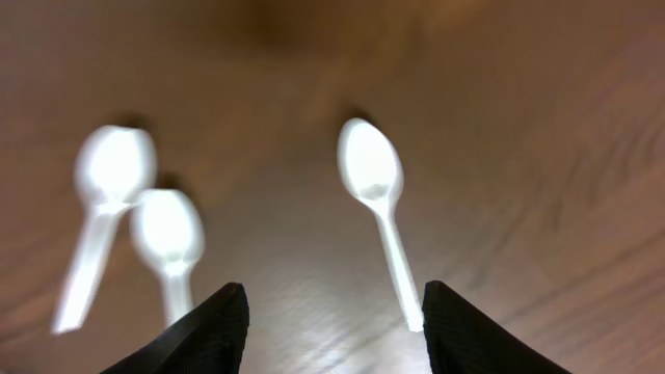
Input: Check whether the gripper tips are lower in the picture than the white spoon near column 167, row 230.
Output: yes
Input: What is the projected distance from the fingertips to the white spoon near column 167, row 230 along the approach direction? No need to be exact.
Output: 14 cm
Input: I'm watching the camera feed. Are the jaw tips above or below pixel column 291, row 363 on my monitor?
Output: above
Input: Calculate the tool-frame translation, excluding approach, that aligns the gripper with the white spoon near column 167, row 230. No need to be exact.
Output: 12 cm left and 6 cm down
